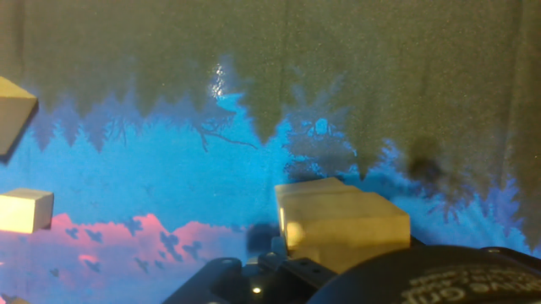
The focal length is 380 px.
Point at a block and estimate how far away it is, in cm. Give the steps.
Location: (25, 203)
Edges: (23, 232), (27, 189)
Apparent size = √((27 − 23)² + (232 − 189)²) = 43 px
Actual size ≈ 3.8 cm
Distance = focal length × actual size / apparent size = 380 × 3.8 / 43 = 33.6 cm
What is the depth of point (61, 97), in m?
0.335
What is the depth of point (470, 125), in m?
0.365
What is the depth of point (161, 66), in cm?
34.0
